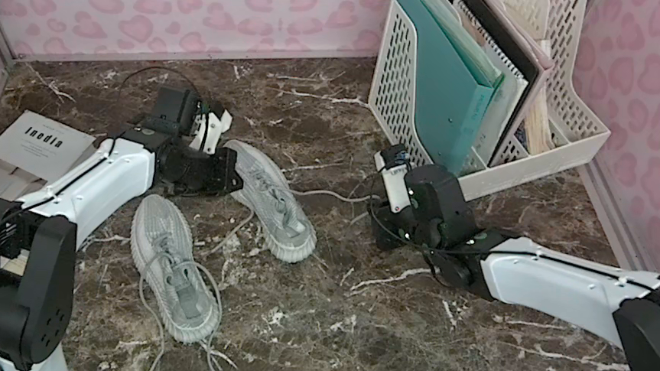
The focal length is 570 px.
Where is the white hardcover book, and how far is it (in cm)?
(37, 145), 103.4 cm
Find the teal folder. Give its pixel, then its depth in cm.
(459, 80), 78.5 cm
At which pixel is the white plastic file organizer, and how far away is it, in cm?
(567, 125), 107.8 cm
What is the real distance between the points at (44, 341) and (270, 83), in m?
0.771
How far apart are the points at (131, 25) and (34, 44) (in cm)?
23.0
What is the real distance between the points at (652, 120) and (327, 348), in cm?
68.4
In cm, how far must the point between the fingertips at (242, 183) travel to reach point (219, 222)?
10.3
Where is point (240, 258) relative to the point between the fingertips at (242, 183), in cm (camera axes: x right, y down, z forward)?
-0.3, 12.4, 1.7
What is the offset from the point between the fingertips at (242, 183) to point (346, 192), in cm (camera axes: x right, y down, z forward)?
18.4, 2.8, 9.5
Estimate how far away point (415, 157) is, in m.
1.003
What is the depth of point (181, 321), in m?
0.830
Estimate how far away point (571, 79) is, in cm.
104.9
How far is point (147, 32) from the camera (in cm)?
122.7
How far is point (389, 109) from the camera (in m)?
1.063
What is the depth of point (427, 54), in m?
0.892
